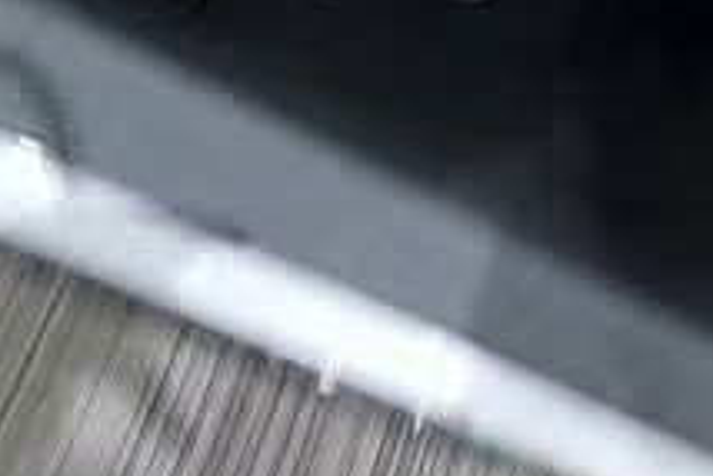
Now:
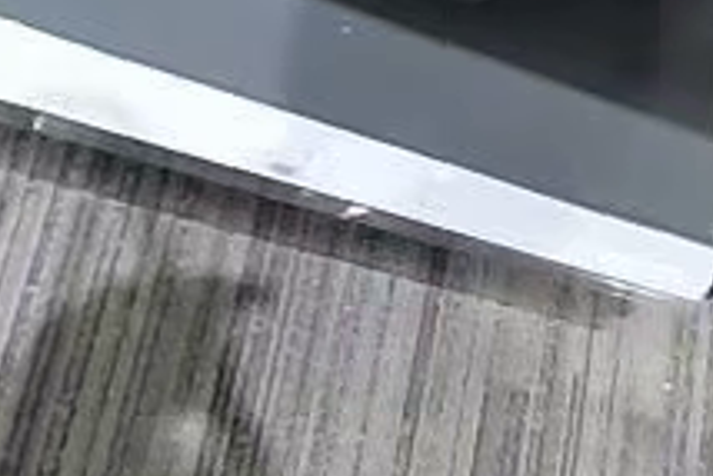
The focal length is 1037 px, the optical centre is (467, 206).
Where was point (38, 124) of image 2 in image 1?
[245, 337]
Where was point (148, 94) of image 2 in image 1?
[352, 322]
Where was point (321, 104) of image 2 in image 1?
[500, 341]
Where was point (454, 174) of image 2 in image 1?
[612, 418]
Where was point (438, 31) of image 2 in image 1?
[608, 275]
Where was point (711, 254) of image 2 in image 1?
out of view
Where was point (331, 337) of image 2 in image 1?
out of view
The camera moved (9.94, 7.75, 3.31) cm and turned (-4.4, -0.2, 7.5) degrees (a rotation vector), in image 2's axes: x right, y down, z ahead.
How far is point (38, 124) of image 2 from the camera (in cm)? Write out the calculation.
In image 1: (245, 337)
Lens distortion: small
Without the rotation = (245, 337) rotated by (4.4, 0.2, -7.5) degrees = (264, 284)
Parallax in x = 264 - 38 = 226 px
Pixels from centre = 264 - 467 = -203 px
Depth = (focal length * move right - pixels from centre * move ahead) / parallax = (1037 * 9.94 - (-203) * 3.31) / 226 = (10307.78 - (-671.93)) / 226 = 10979.71 / 226 = 48.6 cm
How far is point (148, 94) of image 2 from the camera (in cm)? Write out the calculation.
In image 1: (352, 322)
Lens distortion: small
Without the rotation = (352, 322) rotated by (4.4, 0.2, -7.5) degrees = (367, 256)
Parallax in x = 367 - 148 = 219 px
Pixels from centre = 367 - 467 = -100 px
Depth = (focal length * move right - pixels from centre * move ahead) / parallax = (1037 * 9.94 - (-100) * 3.31) / 219 = (10307.78 - (-331)) / 219 = 10638.78 / 219 = 48.6 cm
